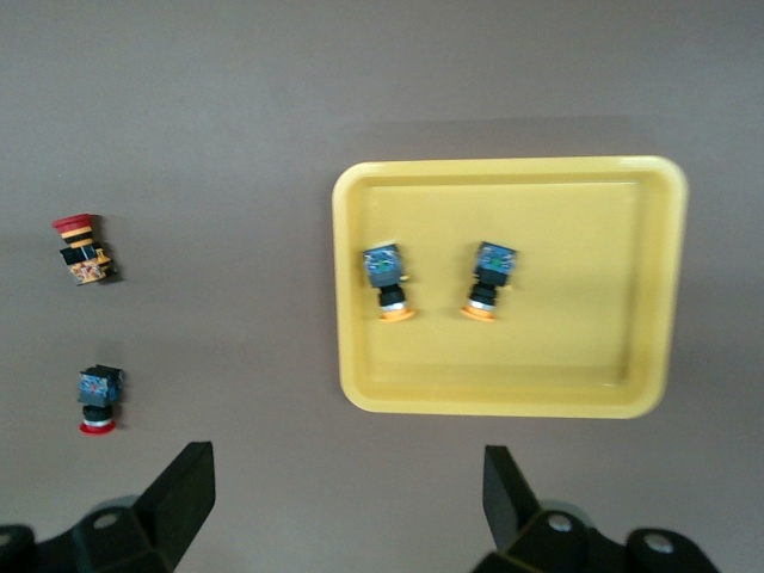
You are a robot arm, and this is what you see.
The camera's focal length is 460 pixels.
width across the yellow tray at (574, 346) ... 33.5 centimetres
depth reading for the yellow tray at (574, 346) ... 49.7 centimetres
